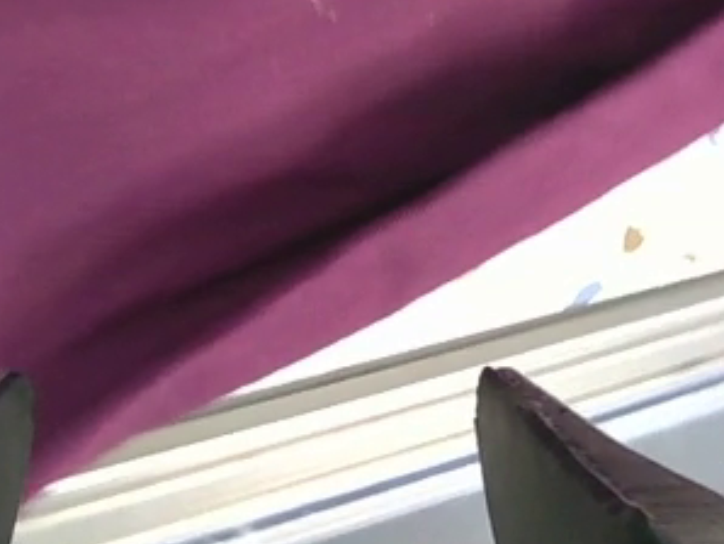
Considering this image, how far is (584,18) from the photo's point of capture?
0.23m

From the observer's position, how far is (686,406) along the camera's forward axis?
44.3cm

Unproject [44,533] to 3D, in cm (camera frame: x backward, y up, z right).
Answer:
(-30.3, -8.4, -10.2)

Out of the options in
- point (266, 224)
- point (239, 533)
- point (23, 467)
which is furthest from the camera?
point (239, 533)

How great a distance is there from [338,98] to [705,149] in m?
0.14

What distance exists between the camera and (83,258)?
21.3 centimetres

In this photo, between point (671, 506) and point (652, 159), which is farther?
point (652, 159)

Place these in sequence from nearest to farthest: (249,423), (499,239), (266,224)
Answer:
(266,224) < (499,239) < (249,423)

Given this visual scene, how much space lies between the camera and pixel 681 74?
0.26 meters

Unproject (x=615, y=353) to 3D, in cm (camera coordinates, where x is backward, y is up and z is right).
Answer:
(-37.7, -3.1, 9.8)

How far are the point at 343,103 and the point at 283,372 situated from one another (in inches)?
4.22

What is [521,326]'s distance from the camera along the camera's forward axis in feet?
1.10

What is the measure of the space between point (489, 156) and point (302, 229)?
0.173 feet

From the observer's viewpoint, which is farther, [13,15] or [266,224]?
[266,224]

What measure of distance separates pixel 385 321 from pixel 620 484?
201 mm

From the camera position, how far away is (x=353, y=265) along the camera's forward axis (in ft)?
0.82

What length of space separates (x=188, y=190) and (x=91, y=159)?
0.03m

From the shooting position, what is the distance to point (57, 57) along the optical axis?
175 millimetres

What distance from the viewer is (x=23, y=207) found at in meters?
0.20

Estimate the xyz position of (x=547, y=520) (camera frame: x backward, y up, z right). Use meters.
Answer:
(-0.109, -0.028, 0.021)

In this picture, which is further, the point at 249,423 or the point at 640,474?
the point at 249,423

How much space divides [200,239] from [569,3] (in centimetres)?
10.4

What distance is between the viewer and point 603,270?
1.084 ft
